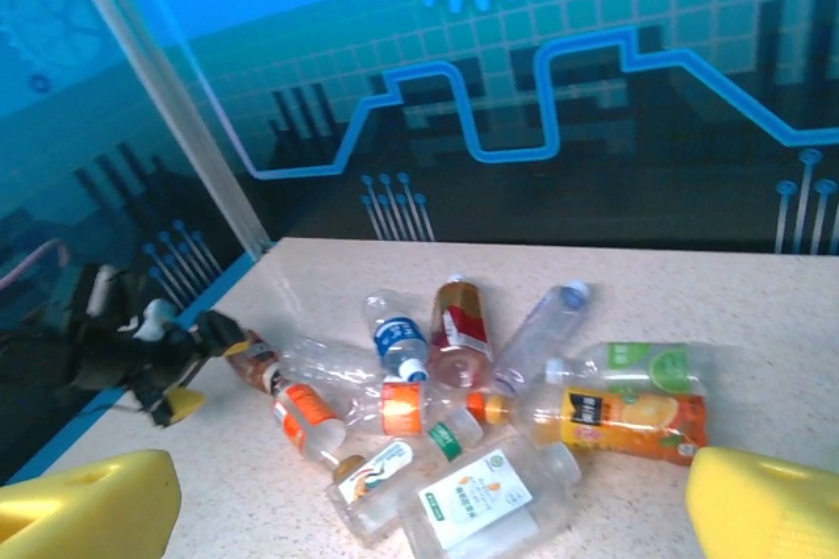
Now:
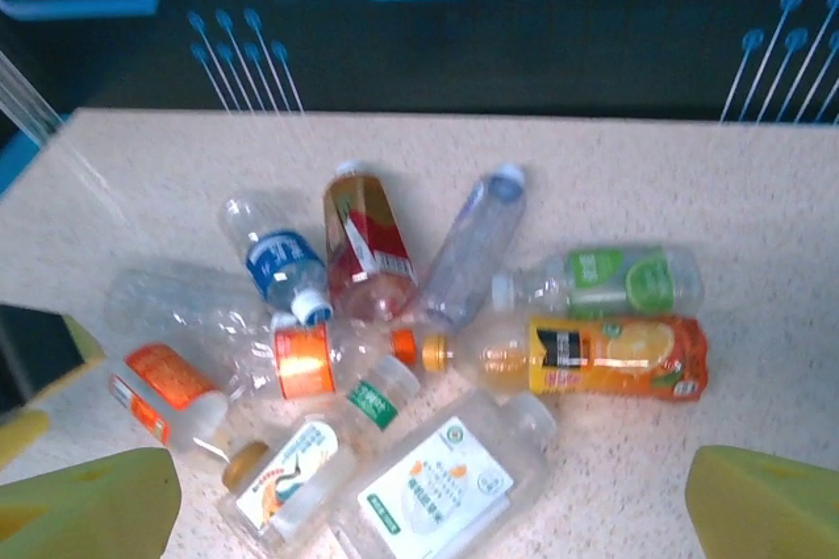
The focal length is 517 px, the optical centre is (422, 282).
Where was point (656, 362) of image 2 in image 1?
[662, 425]
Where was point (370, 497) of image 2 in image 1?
[427, 494]
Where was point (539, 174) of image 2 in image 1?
[607, 290]
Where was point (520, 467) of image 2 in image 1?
[541, 491]
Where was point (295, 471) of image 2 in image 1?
[380, 471]
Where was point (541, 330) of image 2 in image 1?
[572, 395]
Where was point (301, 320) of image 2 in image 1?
[404, 379]
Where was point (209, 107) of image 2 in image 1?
[369, 237]
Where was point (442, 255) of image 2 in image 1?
[513, 342]
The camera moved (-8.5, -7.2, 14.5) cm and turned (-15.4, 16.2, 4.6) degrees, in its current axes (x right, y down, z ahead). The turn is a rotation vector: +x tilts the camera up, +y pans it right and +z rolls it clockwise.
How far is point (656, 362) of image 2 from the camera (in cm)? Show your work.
Match in image 1: (662, 425)
Lens distortion: small
With the camera's turn undone = (662, 425) rotated by (15.4, -16.2, -4.6) degrees = (500, 264)
Parallax in x = 500 - 656 = -156 px
Pixels from centre = 500 - 422 = 78 px
Depth = (focal length × move right - pixels from centre × move ahead) / parallax = (517 × (-8.5) - 78 × 14.5) / (-156) = (-4394.5 - 1131) / (-156) = -5525.5 / (-156) = 35.4 cm
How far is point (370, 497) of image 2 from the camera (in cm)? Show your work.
Match in image 1: (427, 494)
Lens distortion: small
With the camera's turn undone = (427, 494) rotated by (15.4, -16.2, -4.6) degrees = (293, 353)
Parallax in y = 353 - 497 = -144 px
Pixels from centre = 353 - 282 = 71 px
Depth = (focal length × move down - pixels from centre × move ahead) / parallax = (517 × (-7.2) - 71 × 14.5) / (-144) = (-3722.4 - 1029.5) / (-144) = -4751.9 / (-144) = 33.0 cm
